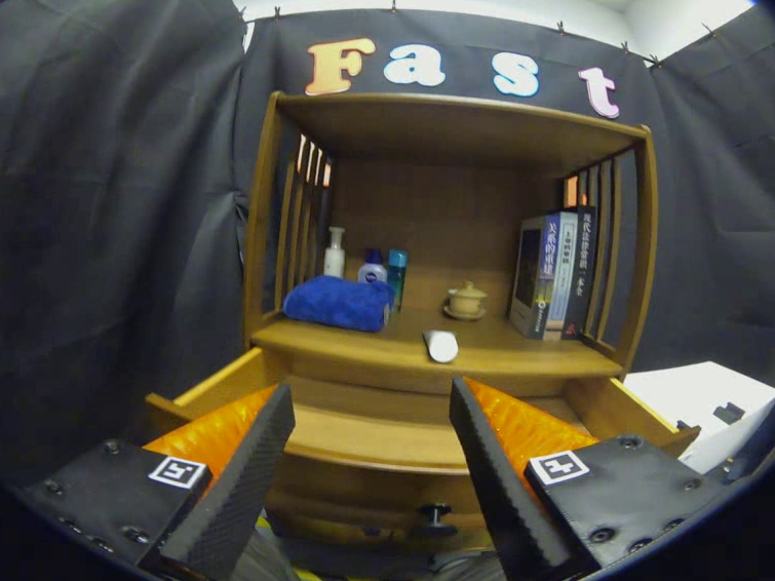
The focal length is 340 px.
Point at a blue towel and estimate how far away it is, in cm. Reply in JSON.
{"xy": [339, 303], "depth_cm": 55.8}
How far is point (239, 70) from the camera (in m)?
1.231
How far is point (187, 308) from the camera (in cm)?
103.4
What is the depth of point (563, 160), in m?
0.589
